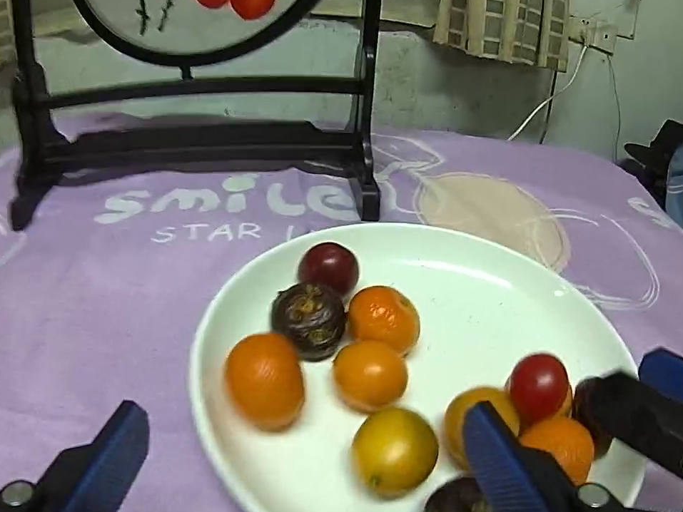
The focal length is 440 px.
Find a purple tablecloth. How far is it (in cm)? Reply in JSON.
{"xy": [18, 331], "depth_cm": 24.9}
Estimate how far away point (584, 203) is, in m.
0.422
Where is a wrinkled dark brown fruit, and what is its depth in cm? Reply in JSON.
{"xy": [307, 321], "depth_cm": 24.0}
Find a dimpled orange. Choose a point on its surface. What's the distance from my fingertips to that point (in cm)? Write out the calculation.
Where the fingertips would meet: pixel (303, 398), depth ≈ 13.1 cm
Dimpled orange: pixel (263, 381), depth ≈ 19.0 cm
Forward = object depth − fingertip depth = 19.0 − 13.1 = 5.9 cm
Right of the fingertips ≈ -1.7 cm
Down from the fingertips ≈ 0.8 cm
Distance = √(forward² + right² + down²) = √(5.9² + (-1.7)² + 0.8²) = 6.2 cm
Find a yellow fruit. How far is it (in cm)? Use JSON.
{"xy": [395, 452], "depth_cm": 16.6}
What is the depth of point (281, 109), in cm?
100.0
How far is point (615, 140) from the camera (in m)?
1.048
